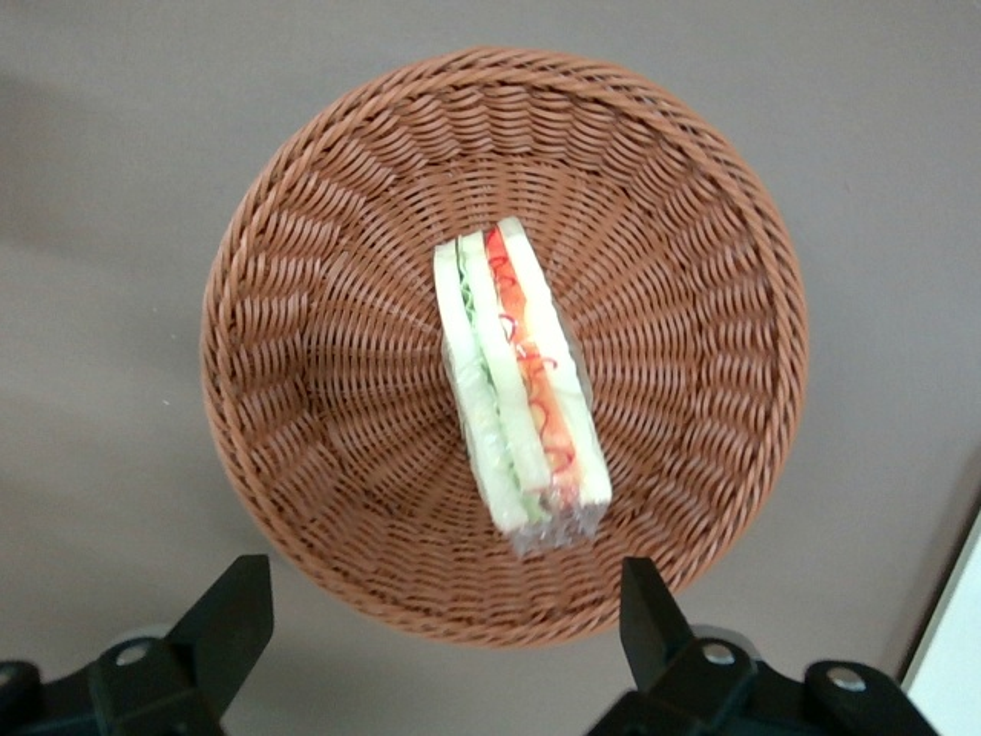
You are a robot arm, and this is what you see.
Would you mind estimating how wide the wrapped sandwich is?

~51 mm

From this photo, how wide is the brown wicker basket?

~288 mm

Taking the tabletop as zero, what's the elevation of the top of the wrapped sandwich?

~133 mm

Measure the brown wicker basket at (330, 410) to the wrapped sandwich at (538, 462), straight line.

~150 mm

